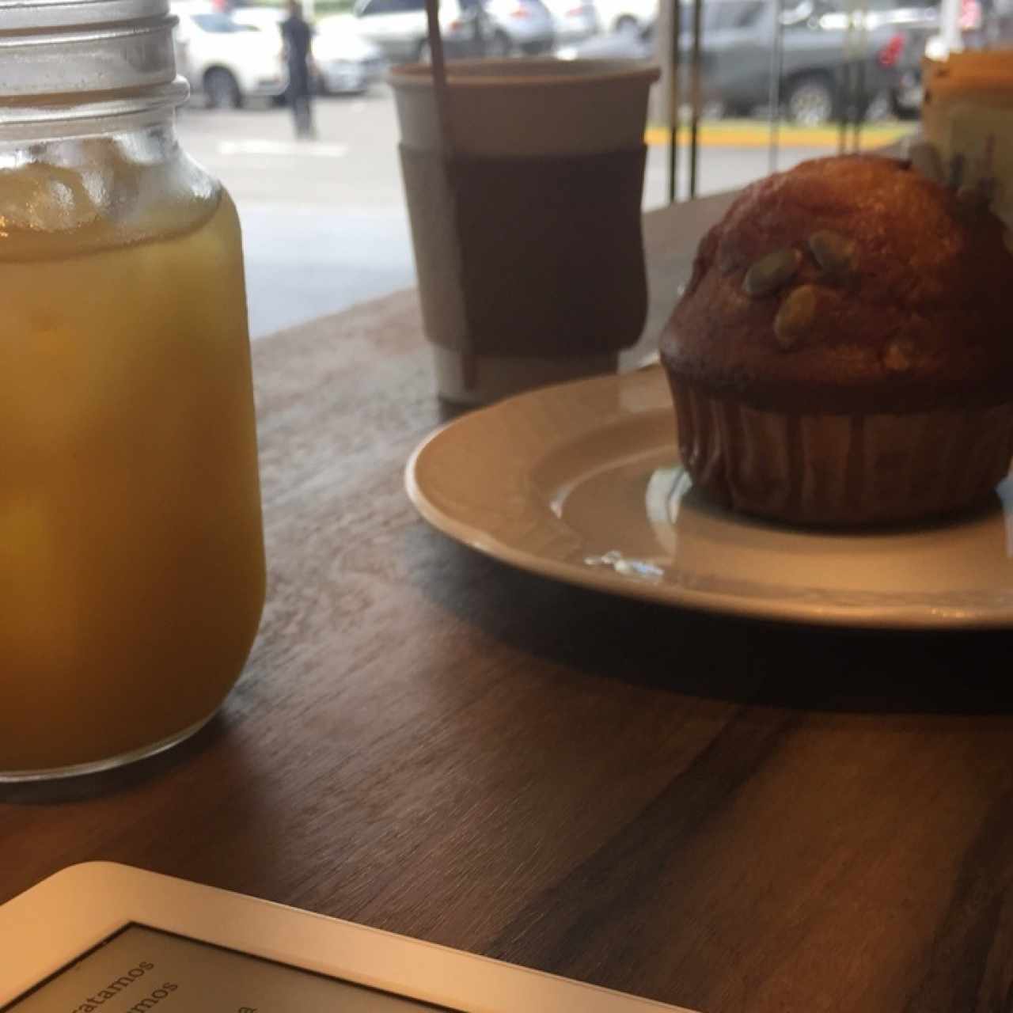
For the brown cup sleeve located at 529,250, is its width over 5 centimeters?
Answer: yes
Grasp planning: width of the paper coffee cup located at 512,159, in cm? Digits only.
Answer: 7.5
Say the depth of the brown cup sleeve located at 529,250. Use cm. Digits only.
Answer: 64.0
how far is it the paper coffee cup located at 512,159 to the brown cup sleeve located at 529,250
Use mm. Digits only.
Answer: 29
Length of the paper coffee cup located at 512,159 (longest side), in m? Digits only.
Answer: 0.112
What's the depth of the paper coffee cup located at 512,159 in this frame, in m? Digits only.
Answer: 0.636
